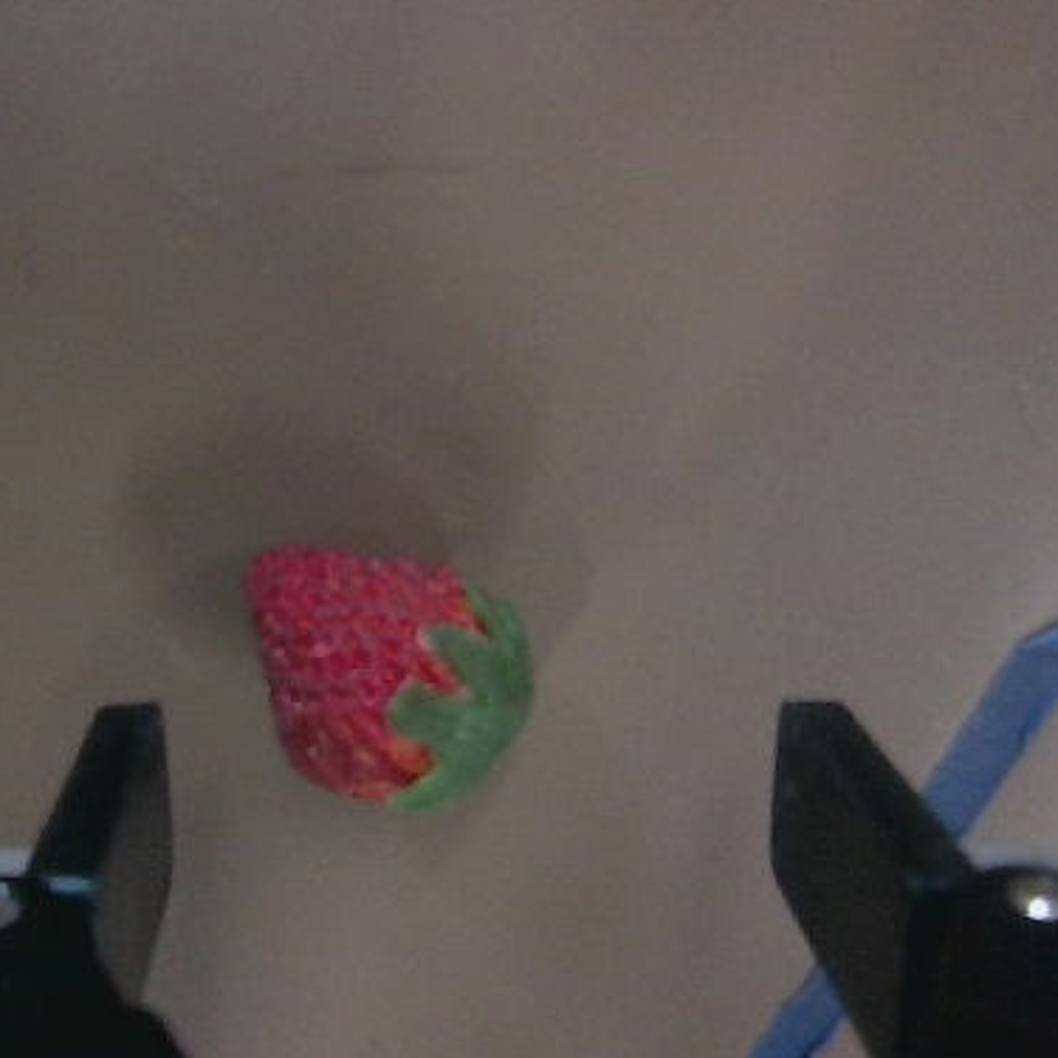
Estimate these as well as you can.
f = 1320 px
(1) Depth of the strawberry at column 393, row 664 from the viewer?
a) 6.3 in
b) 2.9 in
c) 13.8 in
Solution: a) 6.3 in
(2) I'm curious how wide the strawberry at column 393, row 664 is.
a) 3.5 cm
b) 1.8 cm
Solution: a) 3.5 cm
